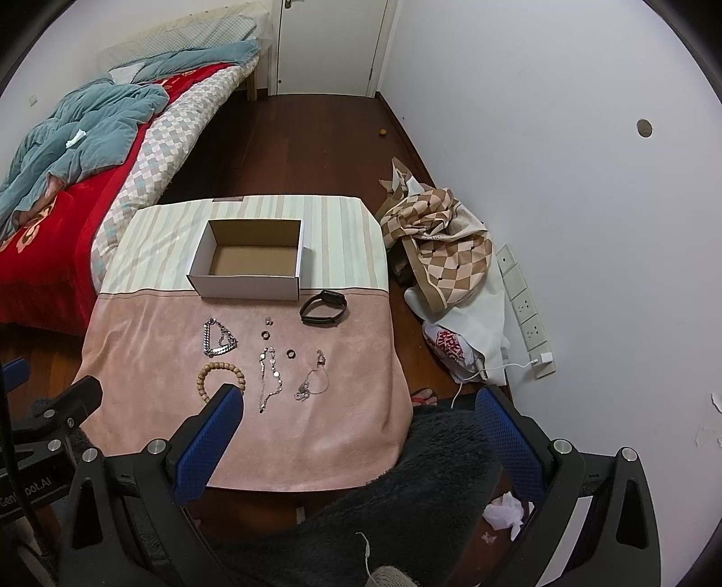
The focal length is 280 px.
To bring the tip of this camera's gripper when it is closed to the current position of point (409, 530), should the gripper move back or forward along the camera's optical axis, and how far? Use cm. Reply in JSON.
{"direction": "forward", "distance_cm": 10.3}

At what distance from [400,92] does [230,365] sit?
196.8cm

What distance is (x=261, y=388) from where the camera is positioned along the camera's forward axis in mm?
374

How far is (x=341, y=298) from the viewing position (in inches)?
17.06

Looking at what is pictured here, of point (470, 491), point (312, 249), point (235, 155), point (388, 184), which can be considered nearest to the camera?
point (470, 491)

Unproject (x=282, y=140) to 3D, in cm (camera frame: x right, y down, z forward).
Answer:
(-45.7, -99.1, 140.4)

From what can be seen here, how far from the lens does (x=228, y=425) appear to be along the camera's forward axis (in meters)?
0.091

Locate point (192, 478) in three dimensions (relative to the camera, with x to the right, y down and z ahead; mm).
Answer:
(-51, 52, 61)

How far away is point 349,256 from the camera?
50.4cm

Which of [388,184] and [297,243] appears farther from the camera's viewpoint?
[388,184]

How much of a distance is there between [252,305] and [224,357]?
3.81 inches

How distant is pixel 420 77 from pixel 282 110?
1020 millimetres

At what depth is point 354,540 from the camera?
235mm

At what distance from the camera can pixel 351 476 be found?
336mm

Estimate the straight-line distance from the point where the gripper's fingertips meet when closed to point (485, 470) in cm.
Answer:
25.5

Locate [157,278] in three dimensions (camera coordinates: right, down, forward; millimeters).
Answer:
(-377, -53, 418)

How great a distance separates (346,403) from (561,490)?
1.181ft

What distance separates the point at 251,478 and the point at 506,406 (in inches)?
14.19

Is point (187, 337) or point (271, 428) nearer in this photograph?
point (271, 428)

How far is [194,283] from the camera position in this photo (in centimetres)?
38.2

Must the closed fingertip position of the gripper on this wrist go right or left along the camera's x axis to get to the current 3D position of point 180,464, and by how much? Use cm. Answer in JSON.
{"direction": "left", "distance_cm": 5.2}

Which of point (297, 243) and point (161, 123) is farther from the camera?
point (161, 123)

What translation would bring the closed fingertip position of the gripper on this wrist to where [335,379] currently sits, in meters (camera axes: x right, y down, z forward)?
(-0.035, 0.071, 0.270)

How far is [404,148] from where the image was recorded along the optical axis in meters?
1.540

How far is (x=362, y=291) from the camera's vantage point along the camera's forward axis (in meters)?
0.476

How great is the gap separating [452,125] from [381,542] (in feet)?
4.529

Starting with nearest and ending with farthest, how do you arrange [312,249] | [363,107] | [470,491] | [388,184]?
[470,491] < [312,249] < [388,184] < [363,107]
